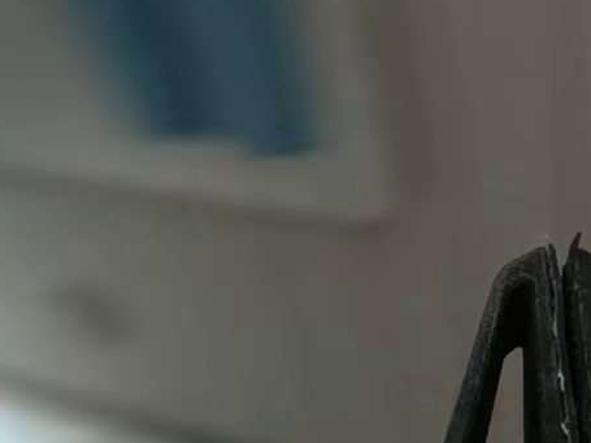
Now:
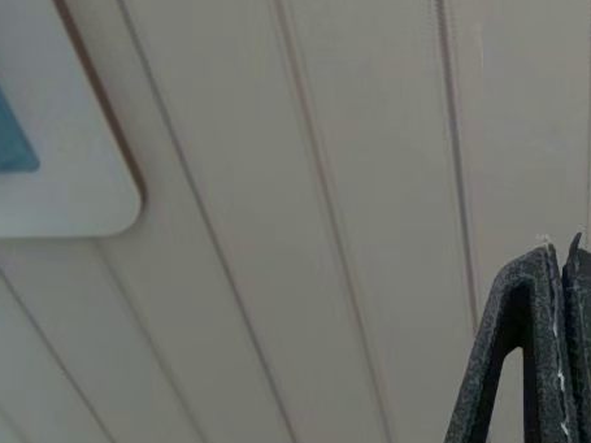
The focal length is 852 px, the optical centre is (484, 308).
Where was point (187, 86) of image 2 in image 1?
[472, 100]
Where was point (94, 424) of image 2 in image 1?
[318, 385]
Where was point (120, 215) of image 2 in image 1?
[376, 201]
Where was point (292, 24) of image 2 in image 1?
[581, 58]
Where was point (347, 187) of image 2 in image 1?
out of view
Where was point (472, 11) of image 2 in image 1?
out of view
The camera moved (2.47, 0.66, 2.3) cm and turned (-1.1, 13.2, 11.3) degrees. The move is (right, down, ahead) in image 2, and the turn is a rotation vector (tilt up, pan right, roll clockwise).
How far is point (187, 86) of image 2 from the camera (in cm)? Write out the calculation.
Same point in image 1: (472, 100)
Lens distortion: small
With the camera's turn undone = (472, 100) rotated by (1.1, -13.2, -11.3) degrees = (228, 101)
Disparity in x = 228 - 187 = 41 px
Pixels from centre = 228 - 484 = -256 px
Depth = (focal length * move right - pixels from centre * move ahead) / disparity = (852 * 2.47 - (-256) * 2.3) / 41 = (2104.44 - (-588.8)) / 41 = 2693.24 / 41 = 65.7 cm
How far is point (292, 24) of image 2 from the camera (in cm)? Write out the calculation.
Same point in image 1: (581, 58)
Lens distortion: small
With the camera's turn undone = (581, 58) rotated by (1.1, -13.2, -11.3) degrees = (332, 43)
Disparity in x = 332 - 292 = 40 px
Pixels from centre = 332 - 484 = -152 px
Depth = (focal length * move right - pixels from centre * move ahead) / disparity = (852 * 2.47 - (-152) * 2.3) / 40 = (2104.44 - (-349.6)) / 40 = 2454.04 / 40 = 61.4 cm
